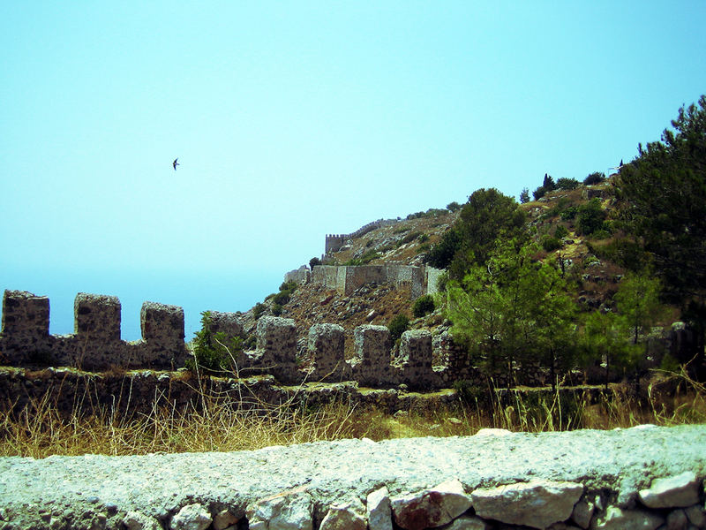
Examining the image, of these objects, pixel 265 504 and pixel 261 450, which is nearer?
pixel 265 504

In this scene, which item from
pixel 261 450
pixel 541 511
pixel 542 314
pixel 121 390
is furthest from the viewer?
pixel 542 314

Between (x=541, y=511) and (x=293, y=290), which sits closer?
(x=541, y=511)

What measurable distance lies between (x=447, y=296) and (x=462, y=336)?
1.72 metres

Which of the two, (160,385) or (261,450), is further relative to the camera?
(160,385)

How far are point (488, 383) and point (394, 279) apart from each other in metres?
38.1

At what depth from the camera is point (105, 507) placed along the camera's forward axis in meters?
3.88

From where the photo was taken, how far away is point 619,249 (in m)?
19.7

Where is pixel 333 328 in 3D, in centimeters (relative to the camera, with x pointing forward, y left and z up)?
(1323, 43, -136)

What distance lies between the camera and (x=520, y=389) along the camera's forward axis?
47.2 ft

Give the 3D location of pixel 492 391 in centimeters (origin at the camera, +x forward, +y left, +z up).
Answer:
(1412, -321, -291)

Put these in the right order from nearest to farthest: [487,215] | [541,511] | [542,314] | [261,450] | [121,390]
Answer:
[541,511] < [261,450] < [121,390] < [542,314] < [487,215]

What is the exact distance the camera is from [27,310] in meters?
11.5

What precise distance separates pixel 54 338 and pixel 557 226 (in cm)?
4155

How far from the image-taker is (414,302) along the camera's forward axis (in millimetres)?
44094

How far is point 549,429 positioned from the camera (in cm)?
697

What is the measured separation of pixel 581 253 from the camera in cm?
3862

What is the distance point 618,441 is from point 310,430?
3270 mm

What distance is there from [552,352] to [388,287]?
117ft

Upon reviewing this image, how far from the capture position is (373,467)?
13.7 ft

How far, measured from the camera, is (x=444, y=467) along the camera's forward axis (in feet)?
13.5

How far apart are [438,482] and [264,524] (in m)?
1.12

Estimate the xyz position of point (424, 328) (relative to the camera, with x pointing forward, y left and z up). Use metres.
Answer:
(33.97, -3.97, -3.48)
